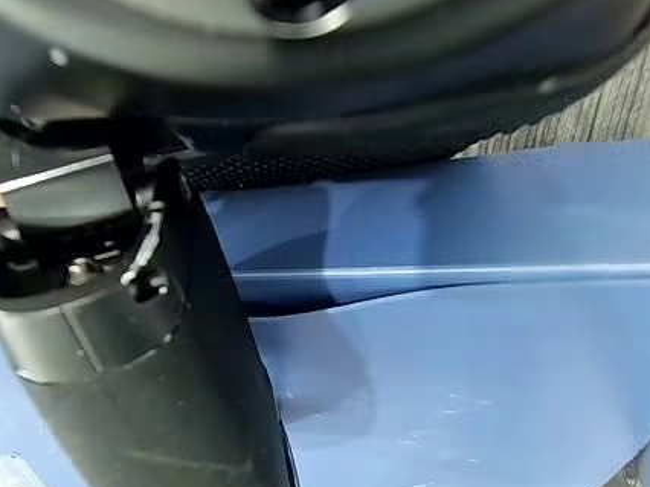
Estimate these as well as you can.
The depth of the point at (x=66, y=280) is 0.057 m.
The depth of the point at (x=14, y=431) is 0.101 m.
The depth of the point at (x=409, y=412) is 0.117 m.
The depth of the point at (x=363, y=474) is 0.133 m.
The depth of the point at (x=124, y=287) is 0.050 m.
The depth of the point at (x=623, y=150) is 0.116 m.
